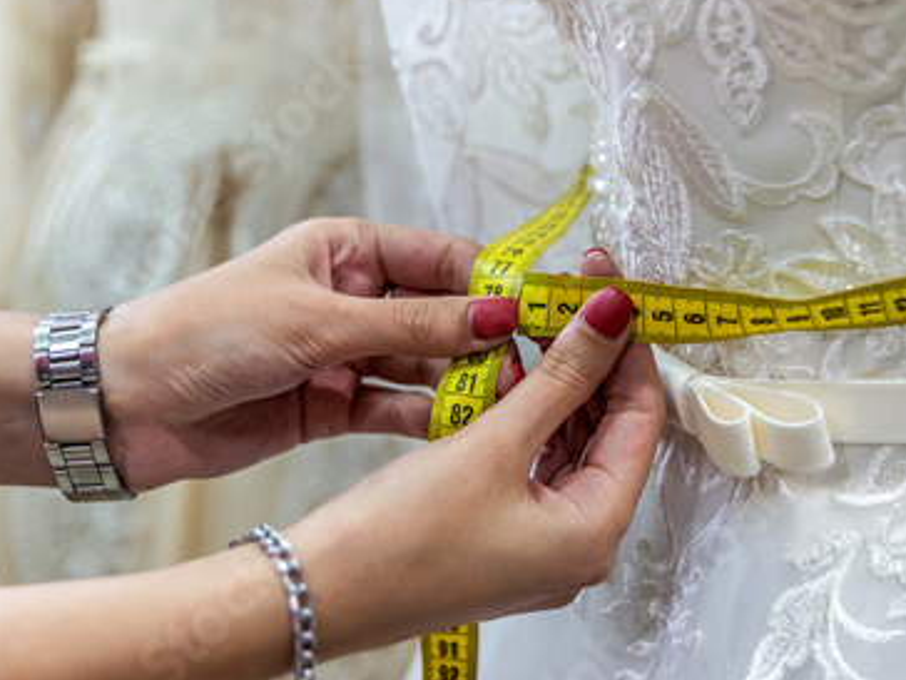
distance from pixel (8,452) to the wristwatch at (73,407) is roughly 0.034 m
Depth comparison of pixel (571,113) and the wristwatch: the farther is pixel (571,113).
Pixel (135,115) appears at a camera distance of 0.756 m.
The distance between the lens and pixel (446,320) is 0.530 m.
